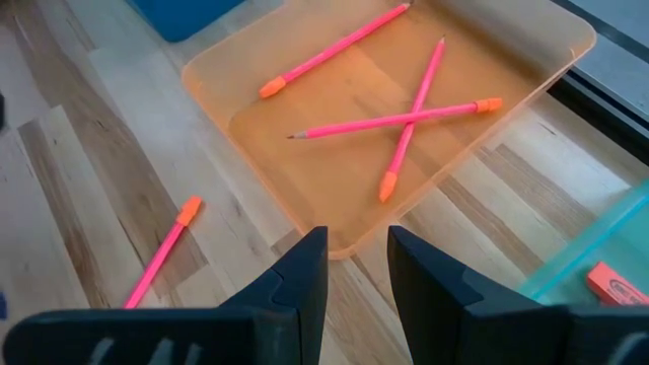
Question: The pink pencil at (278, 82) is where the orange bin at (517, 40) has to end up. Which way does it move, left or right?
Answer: left

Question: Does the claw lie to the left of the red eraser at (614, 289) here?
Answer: Yes.

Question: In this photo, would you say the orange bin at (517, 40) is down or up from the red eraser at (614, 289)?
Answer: up

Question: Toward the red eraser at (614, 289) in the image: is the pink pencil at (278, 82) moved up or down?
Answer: down

